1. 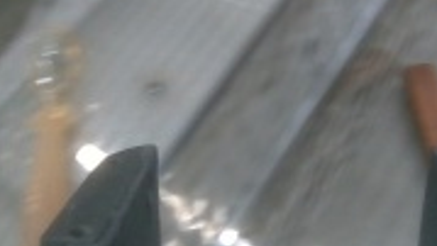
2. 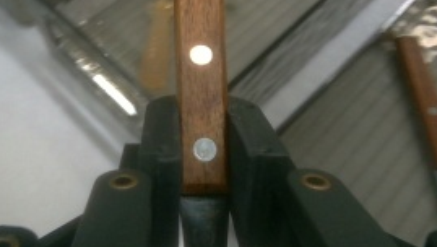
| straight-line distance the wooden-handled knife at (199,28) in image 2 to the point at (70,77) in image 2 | 18.8 cm |
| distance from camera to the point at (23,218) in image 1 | 25.5 cm |
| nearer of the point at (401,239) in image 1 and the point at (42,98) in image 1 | the point at (401,239) in image 1 |
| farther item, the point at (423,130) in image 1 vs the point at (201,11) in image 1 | the point at (201,11) in image 1 |
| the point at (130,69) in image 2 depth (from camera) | 25.0 cm |
